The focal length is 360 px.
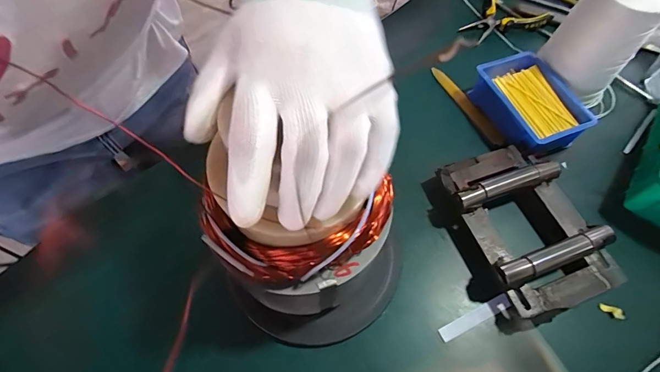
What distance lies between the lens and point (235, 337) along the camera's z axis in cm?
38.1

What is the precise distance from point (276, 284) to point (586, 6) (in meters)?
0.512

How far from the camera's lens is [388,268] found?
420mm

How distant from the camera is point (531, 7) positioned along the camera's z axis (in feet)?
2.125

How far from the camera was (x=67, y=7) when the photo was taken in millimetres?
199

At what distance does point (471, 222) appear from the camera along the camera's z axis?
422 millimetres

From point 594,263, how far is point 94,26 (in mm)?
509

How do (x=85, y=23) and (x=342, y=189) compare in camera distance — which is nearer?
(x=342, y=189)

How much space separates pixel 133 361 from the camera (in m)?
0.383

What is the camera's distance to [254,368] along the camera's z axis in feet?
1.201

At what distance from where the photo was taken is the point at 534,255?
0.382m

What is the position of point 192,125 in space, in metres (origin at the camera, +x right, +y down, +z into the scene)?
(-0.080, -0.035, 0.209)

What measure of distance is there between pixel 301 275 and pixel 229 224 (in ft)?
0.212

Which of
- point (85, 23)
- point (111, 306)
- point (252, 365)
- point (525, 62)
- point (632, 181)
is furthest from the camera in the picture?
point (525, 62)

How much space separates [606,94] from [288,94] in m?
0.609

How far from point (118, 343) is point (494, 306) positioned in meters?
0.417

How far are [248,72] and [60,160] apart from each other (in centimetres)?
38.3

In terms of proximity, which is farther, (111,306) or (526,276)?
(111,306)

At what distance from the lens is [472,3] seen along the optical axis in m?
0.668

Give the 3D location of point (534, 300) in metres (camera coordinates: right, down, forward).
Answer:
(0.213, 0.120, 0.374)

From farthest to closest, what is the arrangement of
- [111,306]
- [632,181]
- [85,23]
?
[632,181], [111,306], [85,23]

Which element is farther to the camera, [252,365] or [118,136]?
[118,136]

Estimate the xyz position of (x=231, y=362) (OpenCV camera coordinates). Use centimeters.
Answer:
(-10.2, 18.2, 36.9)
